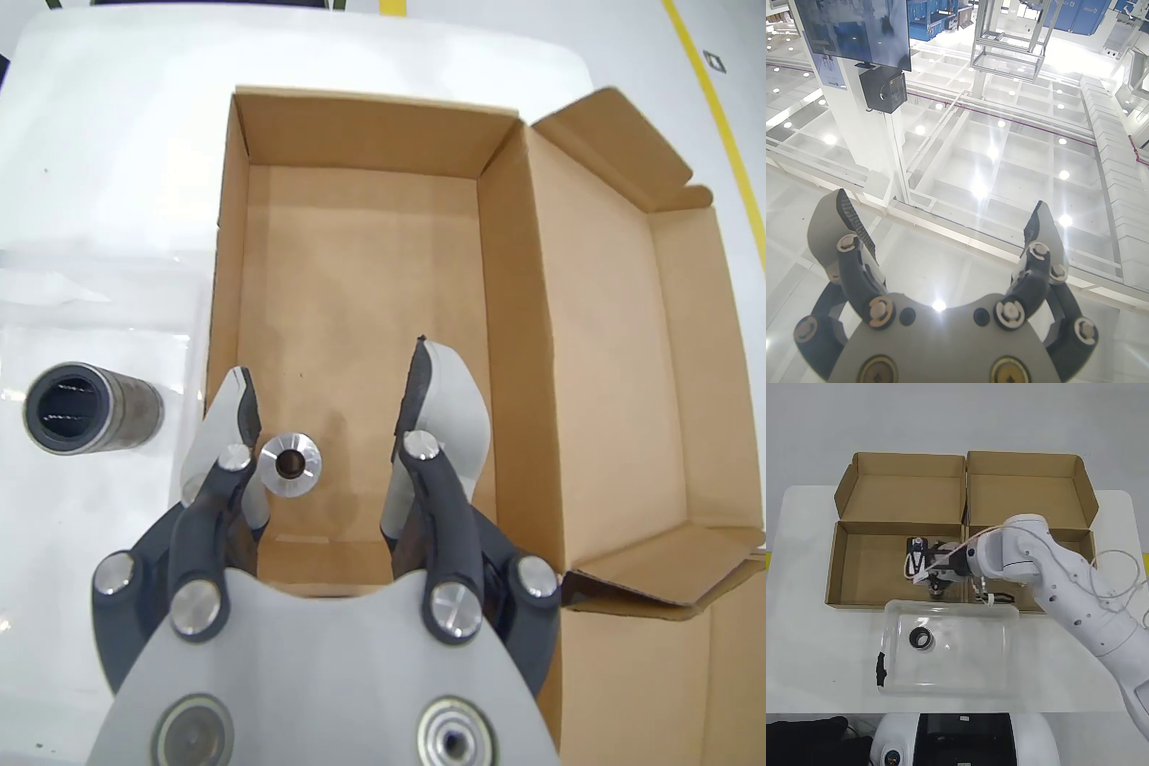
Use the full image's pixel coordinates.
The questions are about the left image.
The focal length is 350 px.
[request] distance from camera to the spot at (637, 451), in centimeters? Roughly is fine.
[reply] I'd say 27 cm.
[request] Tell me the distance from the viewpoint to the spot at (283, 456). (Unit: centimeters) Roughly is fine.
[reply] Roughly 21 cm from the viewpoint.
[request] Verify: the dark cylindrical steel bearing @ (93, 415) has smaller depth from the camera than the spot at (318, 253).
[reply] yes
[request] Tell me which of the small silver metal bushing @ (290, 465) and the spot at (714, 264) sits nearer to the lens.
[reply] The closer one is the small silver metal bushing @ (290, 465).
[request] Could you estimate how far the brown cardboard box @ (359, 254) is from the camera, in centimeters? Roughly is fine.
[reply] About 28 cm from the camera.
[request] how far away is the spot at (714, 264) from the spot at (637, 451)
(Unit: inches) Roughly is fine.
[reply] Roughly 8 in.
